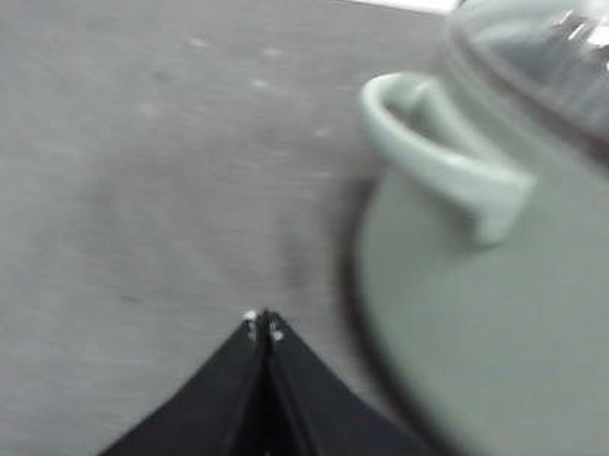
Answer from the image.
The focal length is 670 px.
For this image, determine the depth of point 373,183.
I'd say 42.8 cm.
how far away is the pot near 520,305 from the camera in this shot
Close to 21.9 cm.
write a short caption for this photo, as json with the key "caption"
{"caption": "a blurry close-up from above a grey surface, with gripper tips at the bottom edge"}
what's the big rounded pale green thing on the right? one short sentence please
it looks like a pot with a side handle and a clear lid.
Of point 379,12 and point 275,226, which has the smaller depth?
Point 275,226 sits closer.
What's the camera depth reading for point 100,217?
I'd estimate 34.5 cm.
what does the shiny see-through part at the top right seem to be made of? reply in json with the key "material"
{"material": "glass"}
